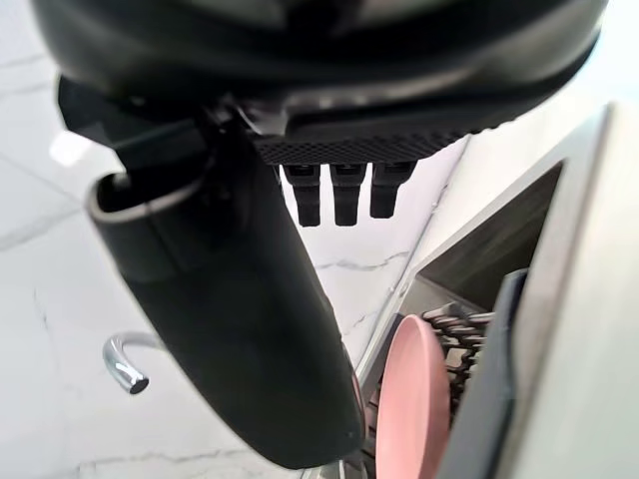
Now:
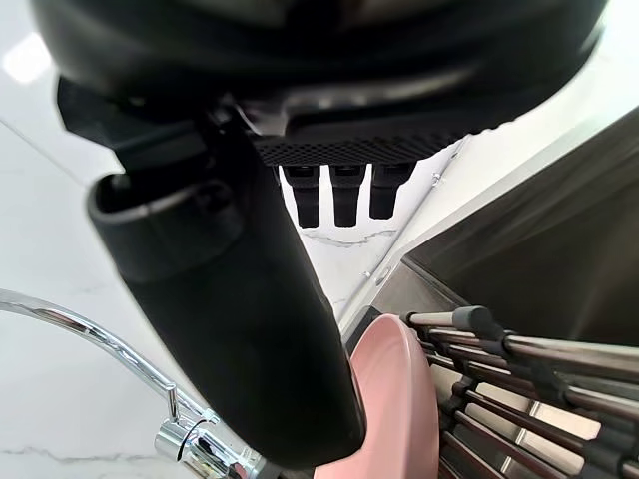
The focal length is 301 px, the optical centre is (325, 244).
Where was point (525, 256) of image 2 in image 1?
[486, 271]
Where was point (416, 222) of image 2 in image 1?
[427, 239]
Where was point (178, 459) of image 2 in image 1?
hidden
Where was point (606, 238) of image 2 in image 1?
[517, 259]
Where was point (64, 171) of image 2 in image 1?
hidden
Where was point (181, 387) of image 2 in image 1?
hidden
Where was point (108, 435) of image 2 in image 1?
[208, 436]
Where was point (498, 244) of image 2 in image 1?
[469, 265]
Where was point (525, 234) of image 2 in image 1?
[480, 258]
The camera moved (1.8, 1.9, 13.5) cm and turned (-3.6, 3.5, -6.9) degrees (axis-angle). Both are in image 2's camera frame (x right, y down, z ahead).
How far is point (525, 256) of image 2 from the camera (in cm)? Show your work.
Same point in image 1: (486, 271)
Lens distortion: small
Corrected for the turn = (486, 271) rotated by (3.6, -3.5, 6.9) degrees = (459, 269)
Shift in x = 459 − 525 = -66 px
Pixels from centre = 459 − 325 = 134 px
Depth = (focal length × move right − pixels from centre × move ahead) / shift = (301 × 1.8 − 134 × 13.5) / (-66) = (541.8 − 1809) / (-66) = -1267.2 / (-66) = 19.2 cm
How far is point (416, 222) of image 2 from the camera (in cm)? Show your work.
Same point in image 1: (427, 239)
Lens distortion: small
Corrected for the turn = (427, 239) rotated by (3.6, -3.5, 6.9) degrees = (408, 231)
Shift in y = 231 − 222 = 9 px, too small to triangulate
Estimated depth ≈ 50.2 cm
